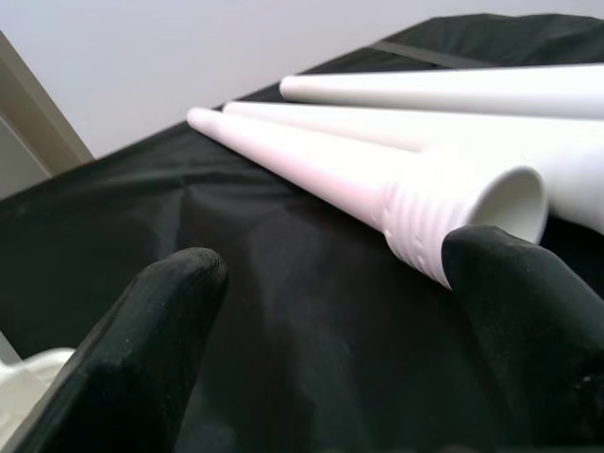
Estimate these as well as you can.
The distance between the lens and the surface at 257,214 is 12 in.
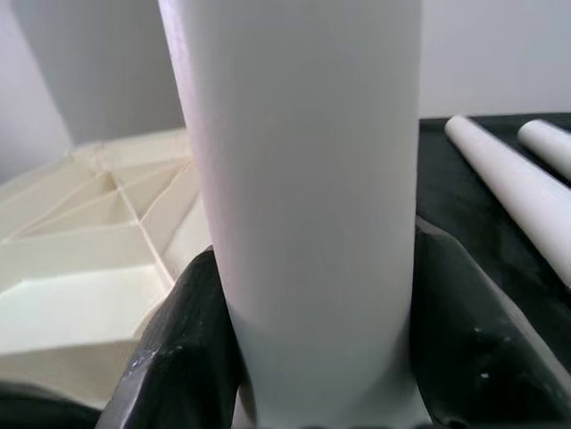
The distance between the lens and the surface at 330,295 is 2 in.
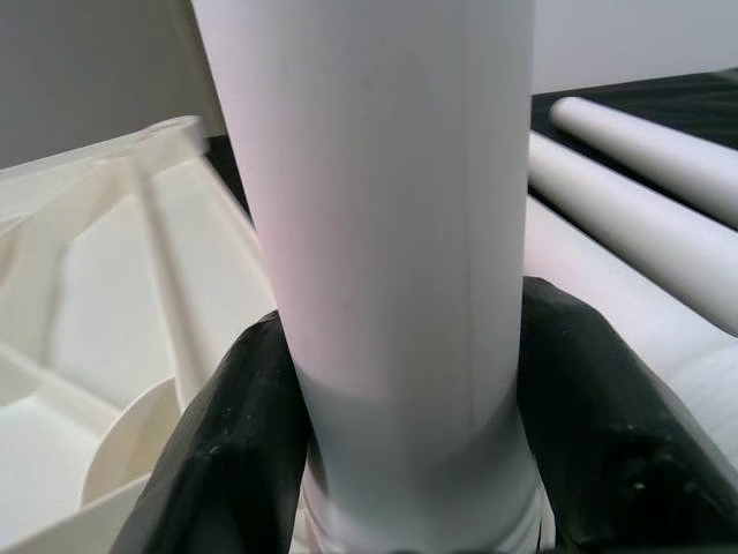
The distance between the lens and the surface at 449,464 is 3 in.
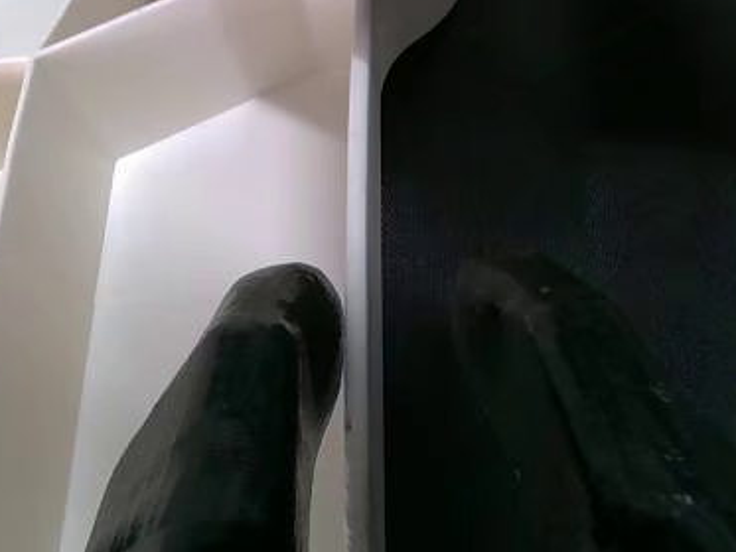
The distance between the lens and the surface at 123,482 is 3 in.
